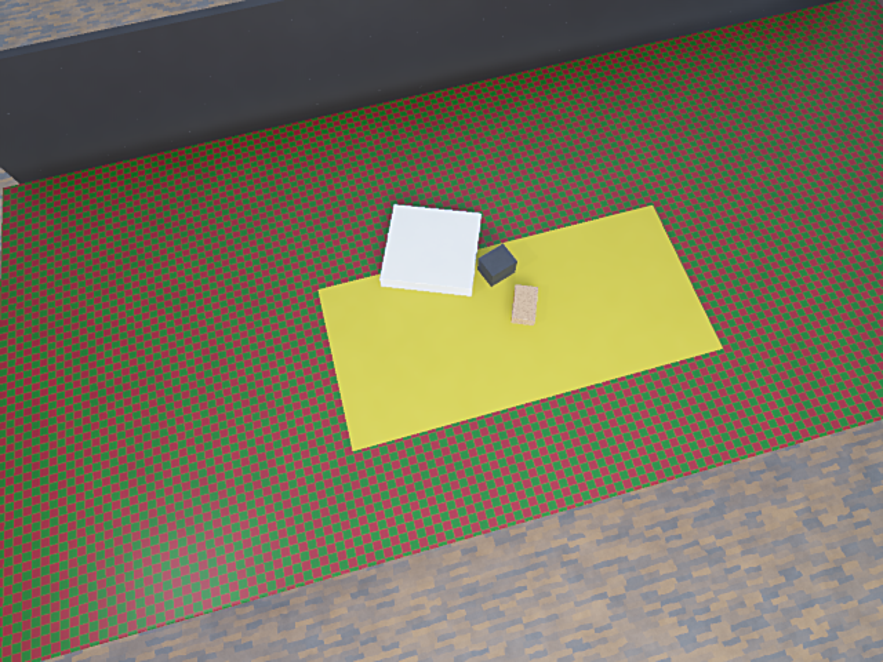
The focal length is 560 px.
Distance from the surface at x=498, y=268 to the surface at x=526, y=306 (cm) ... 8.4
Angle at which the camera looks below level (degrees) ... 69
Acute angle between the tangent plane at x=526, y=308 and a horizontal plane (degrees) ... 0
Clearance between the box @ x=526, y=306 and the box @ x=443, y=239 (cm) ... 7.7
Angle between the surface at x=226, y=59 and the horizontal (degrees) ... 90
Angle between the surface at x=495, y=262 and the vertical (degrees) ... 89
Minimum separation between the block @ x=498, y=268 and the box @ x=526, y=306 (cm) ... 2.7
